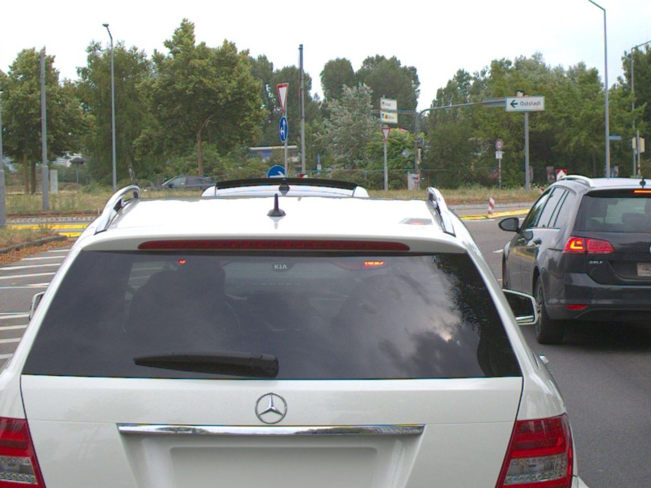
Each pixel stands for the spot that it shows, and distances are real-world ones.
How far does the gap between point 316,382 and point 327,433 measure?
0.13m

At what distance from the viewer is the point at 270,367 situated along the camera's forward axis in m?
4.87

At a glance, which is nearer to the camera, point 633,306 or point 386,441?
point 386,441

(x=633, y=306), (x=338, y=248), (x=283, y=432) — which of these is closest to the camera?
(x=283, y=432)

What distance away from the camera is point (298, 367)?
4.84 m

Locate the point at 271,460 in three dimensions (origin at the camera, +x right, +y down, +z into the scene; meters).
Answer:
(-0.14, 0.54, 4.86)

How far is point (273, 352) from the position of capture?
4.86 meters

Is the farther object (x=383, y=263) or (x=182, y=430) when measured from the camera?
(x=383, y=263)

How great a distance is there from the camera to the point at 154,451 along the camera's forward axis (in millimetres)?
4858

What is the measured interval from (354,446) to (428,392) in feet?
0.76

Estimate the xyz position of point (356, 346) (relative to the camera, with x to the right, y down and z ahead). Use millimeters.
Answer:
(95, 309, 5794)

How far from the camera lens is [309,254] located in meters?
5.09

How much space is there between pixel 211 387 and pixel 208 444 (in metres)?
0.15

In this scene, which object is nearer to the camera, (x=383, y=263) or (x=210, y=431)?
(x=210, y=431)

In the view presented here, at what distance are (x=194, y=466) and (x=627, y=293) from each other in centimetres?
1142

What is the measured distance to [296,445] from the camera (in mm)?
4818

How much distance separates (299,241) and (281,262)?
106 millimetres

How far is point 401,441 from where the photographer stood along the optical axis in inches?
189

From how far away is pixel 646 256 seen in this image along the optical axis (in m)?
15.8

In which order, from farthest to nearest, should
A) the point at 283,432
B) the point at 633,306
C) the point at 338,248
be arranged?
the point at 633,306 → the point at 338,248 → the point at 283,432

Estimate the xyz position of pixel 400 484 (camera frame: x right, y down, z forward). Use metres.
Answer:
(0.19, 0.60, 4.84)

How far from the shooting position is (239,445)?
4.84m

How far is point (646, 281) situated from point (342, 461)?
11215mm
